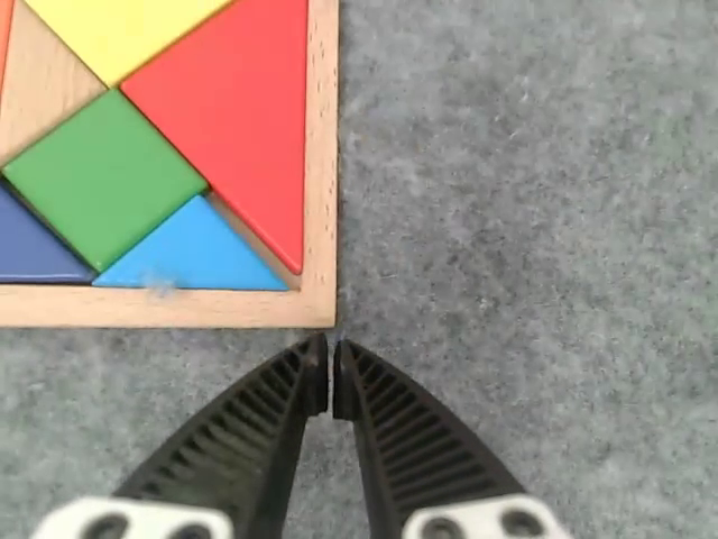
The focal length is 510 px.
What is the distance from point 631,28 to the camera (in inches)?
6.71

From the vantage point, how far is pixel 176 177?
5.37 inches

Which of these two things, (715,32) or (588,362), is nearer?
(588,362)

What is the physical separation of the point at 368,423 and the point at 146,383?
0.215 feet

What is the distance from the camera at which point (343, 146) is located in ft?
0.49

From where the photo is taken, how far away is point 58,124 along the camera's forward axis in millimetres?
133

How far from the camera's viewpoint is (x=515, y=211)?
154 millimetres

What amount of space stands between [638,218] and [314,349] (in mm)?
113

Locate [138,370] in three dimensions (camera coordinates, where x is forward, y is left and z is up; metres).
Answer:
(0.132, 0.055, -0.027)

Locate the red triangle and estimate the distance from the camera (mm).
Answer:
(241,107), 142 mm

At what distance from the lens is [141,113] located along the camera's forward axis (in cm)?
13.7

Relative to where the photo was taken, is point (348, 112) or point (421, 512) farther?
point (348, 112)

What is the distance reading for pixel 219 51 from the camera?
0.469ft

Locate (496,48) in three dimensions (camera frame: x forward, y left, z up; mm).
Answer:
(161, -45, 67)

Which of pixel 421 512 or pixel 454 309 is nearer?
pixel 421 512

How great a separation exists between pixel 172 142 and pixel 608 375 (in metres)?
0.14

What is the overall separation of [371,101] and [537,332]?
8.4 centimetres

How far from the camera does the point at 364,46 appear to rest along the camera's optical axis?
0.15 meters
